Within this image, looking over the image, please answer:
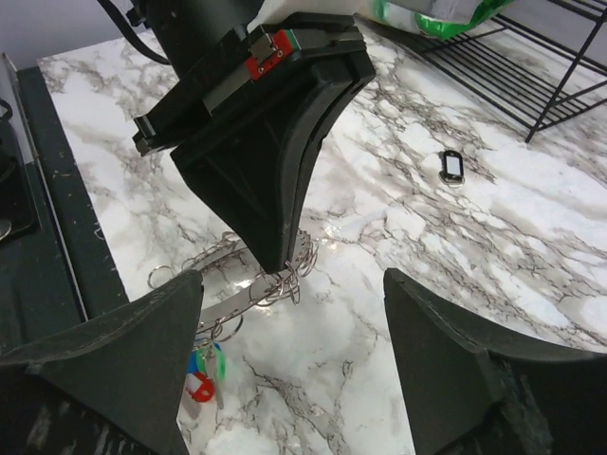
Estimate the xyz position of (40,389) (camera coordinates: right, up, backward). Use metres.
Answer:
(-0.043, -0.026, -0.059)

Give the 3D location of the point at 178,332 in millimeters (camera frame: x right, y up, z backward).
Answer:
(-42, -34, -122)

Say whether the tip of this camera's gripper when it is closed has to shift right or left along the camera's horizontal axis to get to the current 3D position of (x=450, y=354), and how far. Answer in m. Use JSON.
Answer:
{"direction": "right", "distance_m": 0.037}

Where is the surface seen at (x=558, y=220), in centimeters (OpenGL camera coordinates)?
(25.4, 0.9, -37.1)

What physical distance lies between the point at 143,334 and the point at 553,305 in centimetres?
33.6

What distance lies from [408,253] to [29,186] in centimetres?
40.3

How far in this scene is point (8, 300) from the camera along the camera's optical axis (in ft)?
1.03

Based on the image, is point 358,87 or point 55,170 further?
point 55,170

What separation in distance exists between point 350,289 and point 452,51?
17.74 inches

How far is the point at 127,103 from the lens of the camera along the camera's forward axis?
0.49 m

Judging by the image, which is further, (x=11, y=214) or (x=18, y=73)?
(x=18, y=73)

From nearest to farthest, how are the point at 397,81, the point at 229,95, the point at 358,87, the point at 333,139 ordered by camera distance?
the point at 229,95
the point at 358,87
the point at 333,139
the point at 397,81

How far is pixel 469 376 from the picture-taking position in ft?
0.23

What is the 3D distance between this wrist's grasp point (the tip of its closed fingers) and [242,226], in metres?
0.07

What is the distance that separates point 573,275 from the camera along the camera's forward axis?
1.091 feet

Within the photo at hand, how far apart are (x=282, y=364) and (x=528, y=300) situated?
0.22 m

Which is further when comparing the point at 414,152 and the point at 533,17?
the point at 533,17

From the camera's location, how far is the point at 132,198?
388 millimetres

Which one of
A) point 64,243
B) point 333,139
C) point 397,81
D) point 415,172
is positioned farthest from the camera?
point 397,81

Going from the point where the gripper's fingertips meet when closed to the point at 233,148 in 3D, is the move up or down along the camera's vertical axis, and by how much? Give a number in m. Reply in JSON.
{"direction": "up", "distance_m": 0.058}

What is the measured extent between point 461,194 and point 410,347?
0.32 m

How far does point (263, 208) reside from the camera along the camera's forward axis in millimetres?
191

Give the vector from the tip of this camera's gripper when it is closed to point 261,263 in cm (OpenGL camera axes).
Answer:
(-2.0, 0.0, -6.6)

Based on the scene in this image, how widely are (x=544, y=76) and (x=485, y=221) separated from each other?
12.51 inches

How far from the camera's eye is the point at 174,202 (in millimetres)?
384

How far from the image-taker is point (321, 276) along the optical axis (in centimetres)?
33.1

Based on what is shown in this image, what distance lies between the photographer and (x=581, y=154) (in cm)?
43.2
